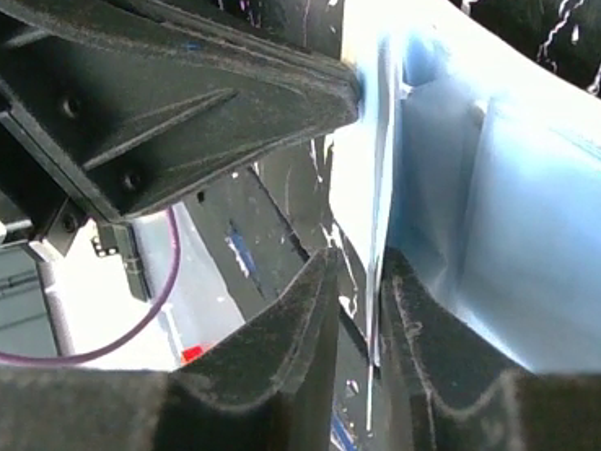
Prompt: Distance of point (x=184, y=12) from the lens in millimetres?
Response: Roughly 179mm

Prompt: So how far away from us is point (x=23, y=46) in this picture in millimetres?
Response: Roughly 168mm

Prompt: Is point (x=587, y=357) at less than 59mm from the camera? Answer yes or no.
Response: No

